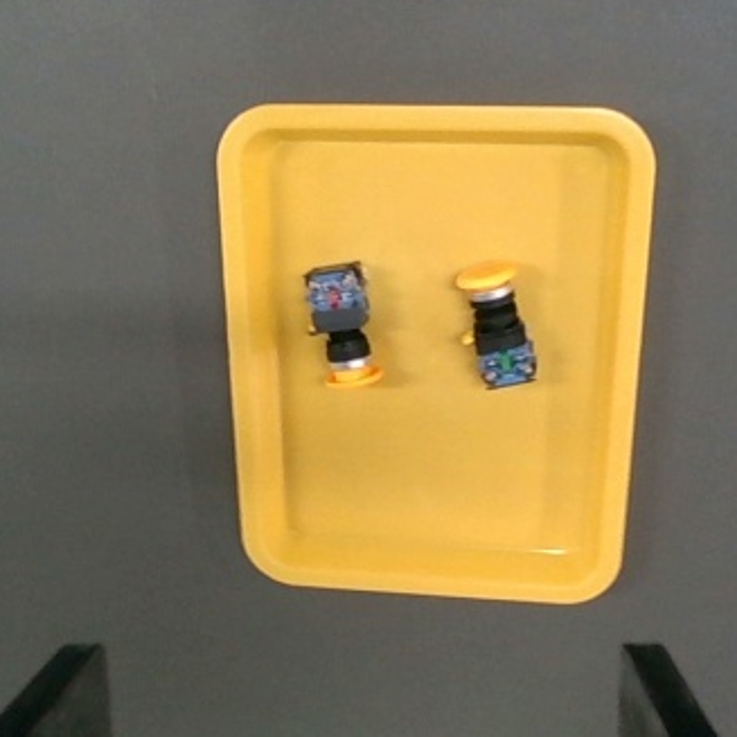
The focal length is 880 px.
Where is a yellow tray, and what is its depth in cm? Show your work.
Position in the image: (415, 483)
Edges: (428, 593), (437, 107)
Apparent span = sqrt((437 - 428)^2 + (593 - 107)^2) = 486 px
Real span: about 33.1 cm
Distance from the camera = focal length * real span / apparent span = 880 * 33.1 / 486 = 59.9 cm
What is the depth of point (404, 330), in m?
0.587
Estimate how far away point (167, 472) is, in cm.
64.5
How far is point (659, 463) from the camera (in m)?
0.595
